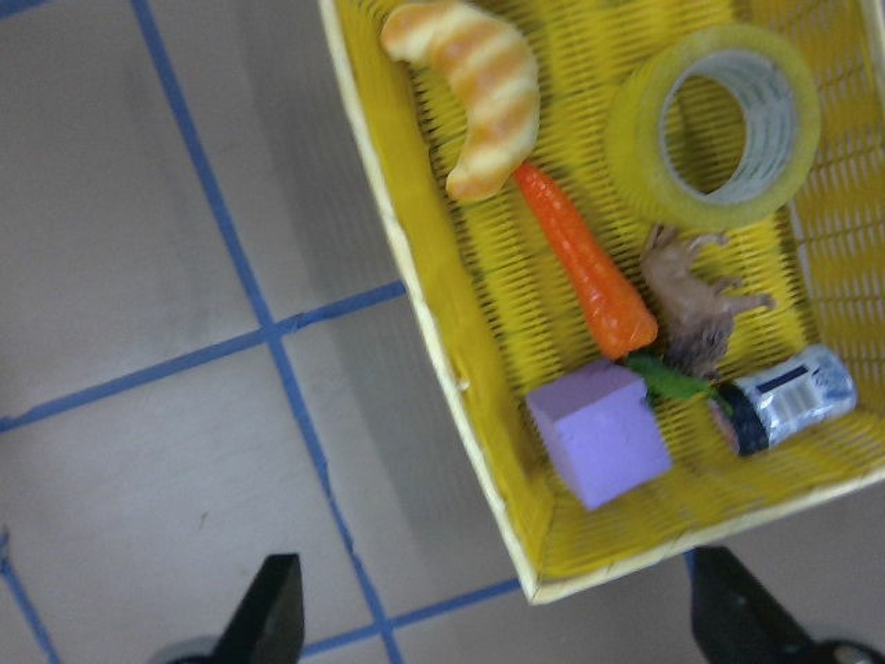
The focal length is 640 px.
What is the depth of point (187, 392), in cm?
44.2
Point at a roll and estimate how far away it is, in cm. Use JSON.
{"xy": [754, 62], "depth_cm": 35.9}
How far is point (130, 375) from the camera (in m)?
0.438
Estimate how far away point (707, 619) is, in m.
0.138
